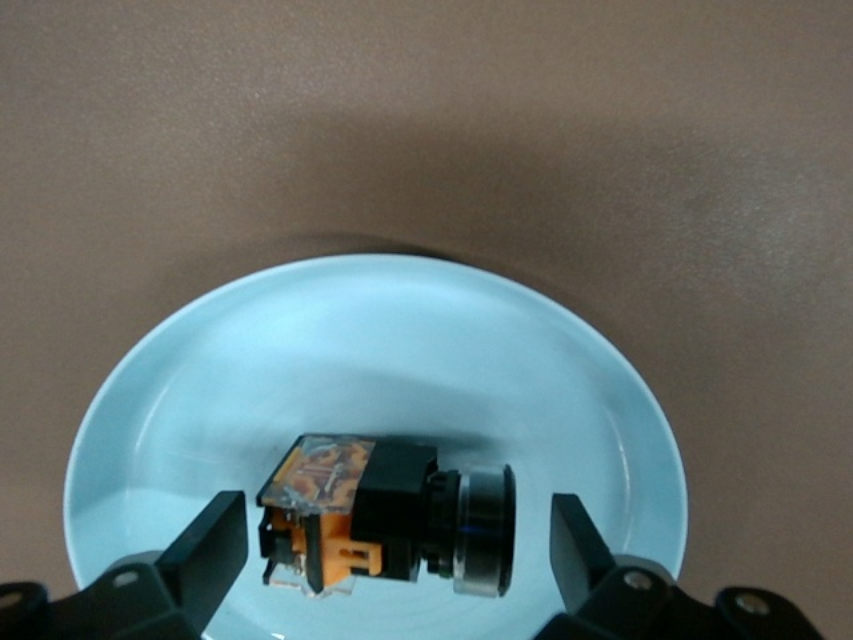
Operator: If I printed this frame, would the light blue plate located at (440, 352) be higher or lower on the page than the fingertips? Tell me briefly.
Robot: The light blue plate located at (440, 352) is higher in the frame.
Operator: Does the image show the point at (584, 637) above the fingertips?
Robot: No.
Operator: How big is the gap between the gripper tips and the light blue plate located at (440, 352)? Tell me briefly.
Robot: The gap is 5.7 cm.
